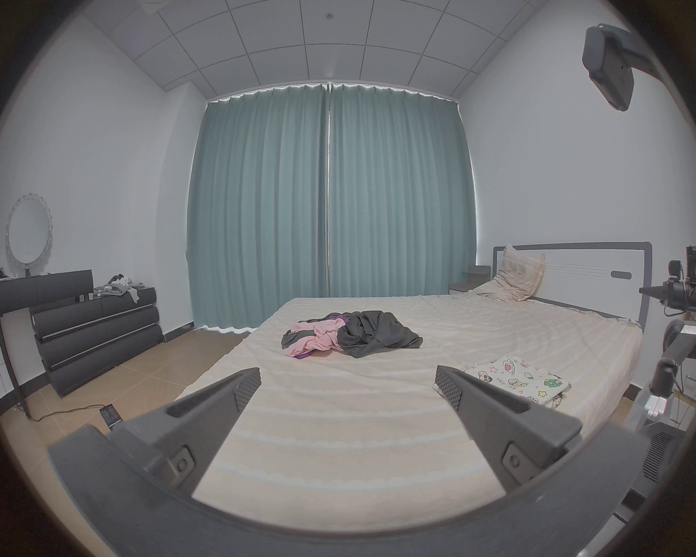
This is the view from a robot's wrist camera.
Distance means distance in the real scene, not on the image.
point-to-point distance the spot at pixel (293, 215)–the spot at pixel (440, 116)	7 ft
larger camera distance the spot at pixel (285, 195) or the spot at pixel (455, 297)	the spot at pixel (285, 195)
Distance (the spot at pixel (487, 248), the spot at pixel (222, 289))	9 ft
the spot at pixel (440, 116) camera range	6 ft
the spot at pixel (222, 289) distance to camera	6 ft
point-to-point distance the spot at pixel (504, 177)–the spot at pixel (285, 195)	7 ft
